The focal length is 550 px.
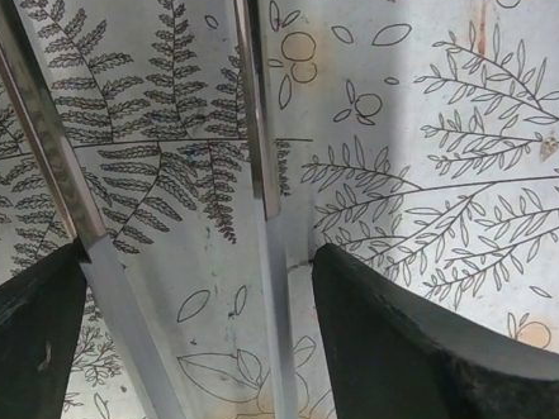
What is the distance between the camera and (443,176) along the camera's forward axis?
6.22 inches

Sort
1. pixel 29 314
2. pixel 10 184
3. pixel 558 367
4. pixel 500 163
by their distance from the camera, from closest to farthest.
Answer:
pixel 558 367 → pixel 29 314 → pixel 10 184 → pixel 500 163

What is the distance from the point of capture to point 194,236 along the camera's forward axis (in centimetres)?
15.0

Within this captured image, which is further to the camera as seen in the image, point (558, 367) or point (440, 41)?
point (440, 41)

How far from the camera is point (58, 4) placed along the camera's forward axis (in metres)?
0.13

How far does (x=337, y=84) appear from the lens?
0.484 ft

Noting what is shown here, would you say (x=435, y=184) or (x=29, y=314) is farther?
(x=435, y=184)

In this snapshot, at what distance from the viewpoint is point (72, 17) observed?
0.434ft

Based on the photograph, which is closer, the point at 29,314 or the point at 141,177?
the point at 29,314

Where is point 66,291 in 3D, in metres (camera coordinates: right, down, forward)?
(-0.050, 0.019, 0.123)

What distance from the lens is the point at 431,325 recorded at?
0.306ft

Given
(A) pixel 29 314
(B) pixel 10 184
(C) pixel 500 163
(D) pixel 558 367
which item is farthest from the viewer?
(C) pixel 500 163

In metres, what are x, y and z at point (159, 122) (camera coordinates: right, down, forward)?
(-0.032, -0.023, 0.142)

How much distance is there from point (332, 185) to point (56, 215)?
0.08 metres

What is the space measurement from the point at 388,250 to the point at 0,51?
11.8 cm

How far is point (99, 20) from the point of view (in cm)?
13.4

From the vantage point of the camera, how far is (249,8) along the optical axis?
0.14 metres

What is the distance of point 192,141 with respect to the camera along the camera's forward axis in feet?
0.47

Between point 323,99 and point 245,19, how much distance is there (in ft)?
0.10

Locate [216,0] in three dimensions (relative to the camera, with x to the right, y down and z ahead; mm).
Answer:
(-16, -54, 138)

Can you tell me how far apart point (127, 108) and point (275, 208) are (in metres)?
0.05

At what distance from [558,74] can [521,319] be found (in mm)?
70

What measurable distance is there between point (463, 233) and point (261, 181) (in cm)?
5.9
